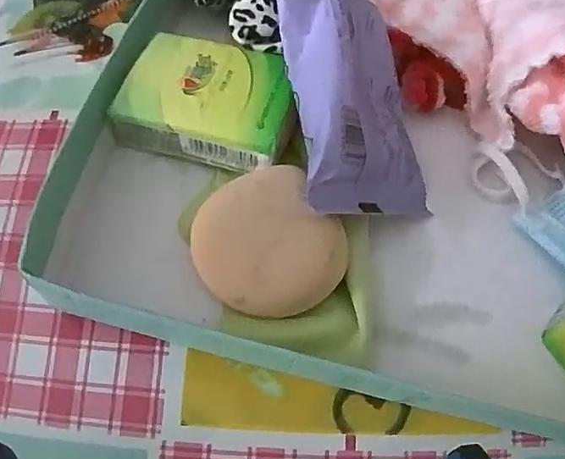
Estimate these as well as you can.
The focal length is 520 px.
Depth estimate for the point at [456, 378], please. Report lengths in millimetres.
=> 169mm
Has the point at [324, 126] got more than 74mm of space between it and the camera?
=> yes
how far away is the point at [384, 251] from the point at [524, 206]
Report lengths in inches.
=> 2.4in
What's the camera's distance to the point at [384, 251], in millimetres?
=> 186mm
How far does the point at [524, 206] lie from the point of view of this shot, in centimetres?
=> 18.9cm
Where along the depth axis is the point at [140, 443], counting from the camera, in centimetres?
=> 15.0cm
